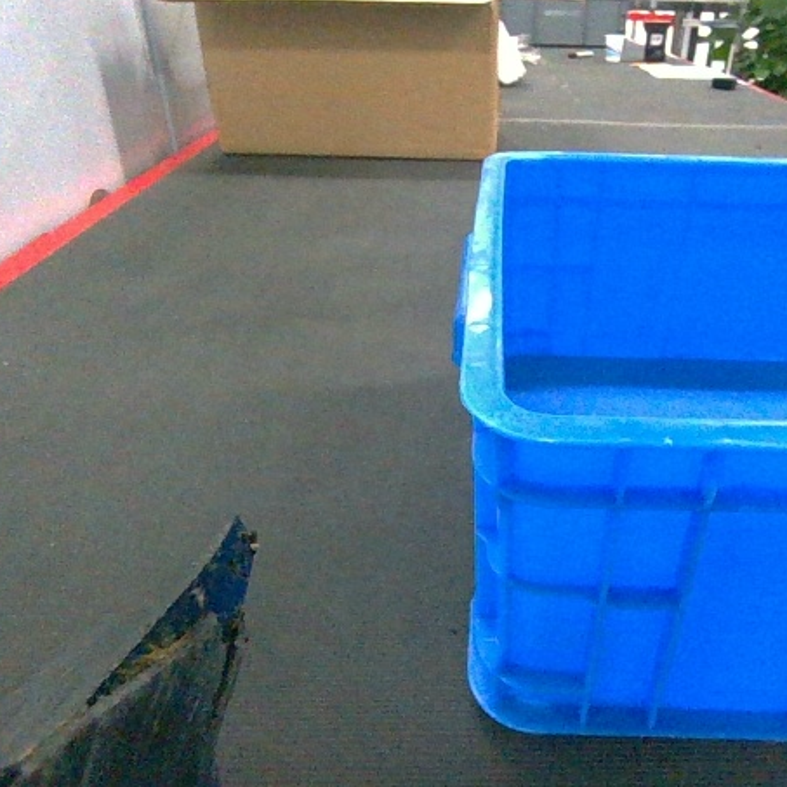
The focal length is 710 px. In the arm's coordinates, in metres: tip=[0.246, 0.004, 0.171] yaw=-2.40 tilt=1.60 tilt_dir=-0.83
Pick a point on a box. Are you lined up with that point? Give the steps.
Box: pixel (753, 457)
Going straight down, the gripper lands: below the image
Error right in the image ≈ 0.073 m
Error up in the image ≈ 0.102 m
Image right, in the arm's axes = (cos(yaw), sin(yaw)) = (cos(-2.40), sin(-2.40)) = (-0.737, -0.675)
Image up, in the arm's axes = (-sin(yaw), cos(yaw)) = (0.675, -0.737)
Move = error right × image right + error up × image up = 0.073 × (-0.737, -0.675) + 0.102 × (0.675, -0.737) = (0.015, -0.124) m
New position = tip + move = (0.246, 0.004) + (0.015, -0.124) = (0.261, -0.120) m
Distance to move = √(0.015² + (-0.124)²) = 0.125 m
Lined up (within 0.02 m)? 0.125 ≥ 0.02, so no
